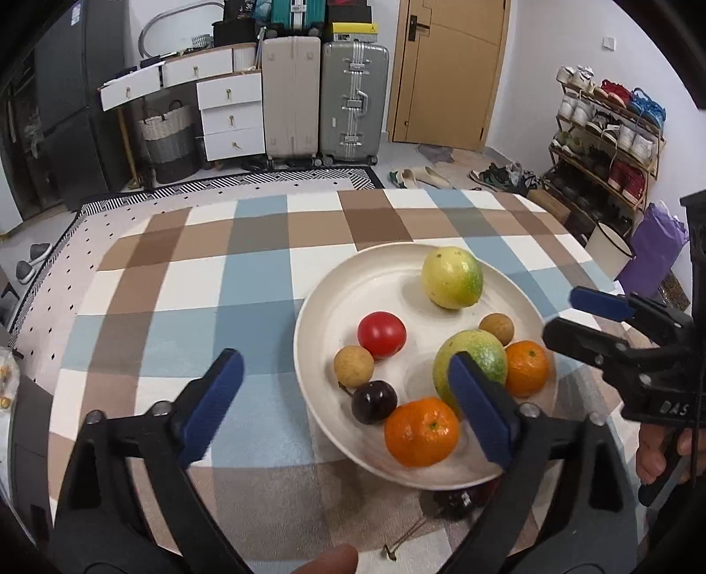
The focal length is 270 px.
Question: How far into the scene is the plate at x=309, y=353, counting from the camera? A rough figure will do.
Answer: 7in

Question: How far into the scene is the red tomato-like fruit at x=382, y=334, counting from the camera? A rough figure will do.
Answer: 7in

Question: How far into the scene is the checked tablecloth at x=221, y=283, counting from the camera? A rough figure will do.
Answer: 9in

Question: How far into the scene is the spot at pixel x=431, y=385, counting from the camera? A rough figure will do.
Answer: 7in

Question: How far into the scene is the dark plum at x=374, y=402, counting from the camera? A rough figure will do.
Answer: 6in

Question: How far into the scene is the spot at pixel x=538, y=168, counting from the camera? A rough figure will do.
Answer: 70in

